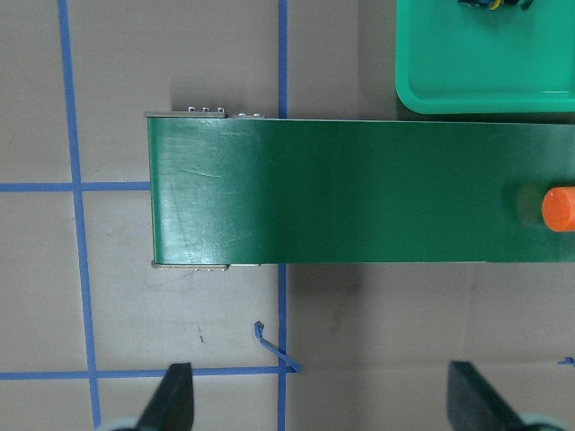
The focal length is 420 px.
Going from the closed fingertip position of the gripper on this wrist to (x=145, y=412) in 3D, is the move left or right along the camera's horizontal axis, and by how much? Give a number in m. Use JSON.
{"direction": "left", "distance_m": 0.051}

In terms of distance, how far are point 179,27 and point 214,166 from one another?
0.172 metres

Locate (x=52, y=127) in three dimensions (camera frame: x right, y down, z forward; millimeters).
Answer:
(-270, -100, 470)

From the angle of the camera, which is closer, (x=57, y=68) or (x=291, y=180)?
(x=291, y=180)

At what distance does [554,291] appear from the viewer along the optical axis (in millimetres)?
544

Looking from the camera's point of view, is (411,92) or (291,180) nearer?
(291,180)

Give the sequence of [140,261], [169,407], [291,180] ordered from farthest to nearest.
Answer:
[140,261] → [291,180] → [169,407]

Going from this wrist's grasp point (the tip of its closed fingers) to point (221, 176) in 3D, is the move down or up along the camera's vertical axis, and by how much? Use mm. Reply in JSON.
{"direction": "up", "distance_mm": 98}

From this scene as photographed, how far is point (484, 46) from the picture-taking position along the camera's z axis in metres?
0.484

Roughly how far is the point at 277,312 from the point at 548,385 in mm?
389

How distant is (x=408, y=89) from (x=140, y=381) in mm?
480

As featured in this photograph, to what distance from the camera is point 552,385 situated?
1.859 ft

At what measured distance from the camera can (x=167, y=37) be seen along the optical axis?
0.462 m

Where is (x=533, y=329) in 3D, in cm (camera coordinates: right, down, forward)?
(32.1, 15.3, 55.1)

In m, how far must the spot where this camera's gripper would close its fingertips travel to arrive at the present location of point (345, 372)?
0.416

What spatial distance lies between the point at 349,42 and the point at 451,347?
1.330 ft

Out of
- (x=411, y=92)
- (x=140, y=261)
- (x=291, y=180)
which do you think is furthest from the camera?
(x=140, y=261)

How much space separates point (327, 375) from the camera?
544 millimetres

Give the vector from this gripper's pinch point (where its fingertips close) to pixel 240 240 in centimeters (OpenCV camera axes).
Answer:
(-6.5, -3.2, 27.1)

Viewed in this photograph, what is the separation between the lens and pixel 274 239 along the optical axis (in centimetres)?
43.3

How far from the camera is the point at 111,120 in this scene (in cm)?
47.3

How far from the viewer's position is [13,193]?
47.9cm

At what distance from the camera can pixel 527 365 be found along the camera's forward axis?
0.559 m

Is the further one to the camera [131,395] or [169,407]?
[131,395]

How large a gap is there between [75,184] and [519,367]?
0.614 metres

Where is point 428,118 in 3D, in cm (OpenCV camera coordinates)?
(16.2, -11.4, 49.2)

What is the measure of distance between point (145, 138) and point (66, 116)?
0.090 meters
